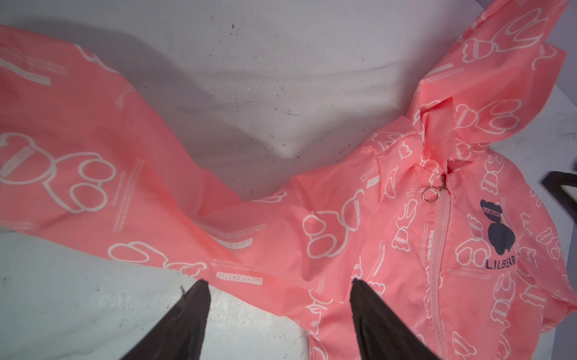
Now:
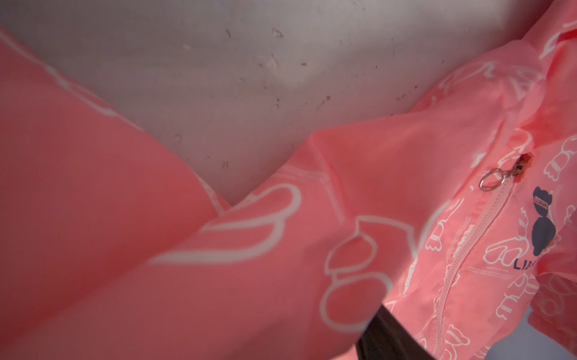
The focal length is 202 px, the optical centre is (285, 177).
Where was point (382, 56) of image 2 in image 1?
[323, 135]
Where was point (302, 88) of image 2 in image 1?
[284, 155]
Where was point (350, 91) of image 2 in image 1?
[309, 152]
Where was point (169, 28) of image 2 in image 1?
[230, 141]
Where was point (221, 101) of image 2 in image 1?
[249, 164]
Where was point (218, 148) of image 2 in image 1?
[248, 184]
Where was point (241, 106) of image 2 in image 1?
[257, 166]
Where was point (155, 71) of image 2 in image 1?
[225, 157]
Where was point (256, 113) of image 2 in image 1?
[264, 168]
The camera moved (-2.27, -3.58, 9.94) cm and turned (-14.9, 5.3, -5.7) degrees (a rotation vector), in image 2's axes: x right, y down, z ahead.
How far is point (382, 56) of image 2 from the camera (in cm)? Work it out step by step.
In image 1: (323, 135)
Lens distortion: small, but non-square pixels can throw off triangulation
Estimated depth: about 10.7 cm
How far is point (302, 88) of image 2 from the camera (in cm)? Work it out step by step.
In image 1: (284, 155)
Lens distortion: small, but non-square pixels can throw off triangulation
Estimated depth: about 9.4 cm
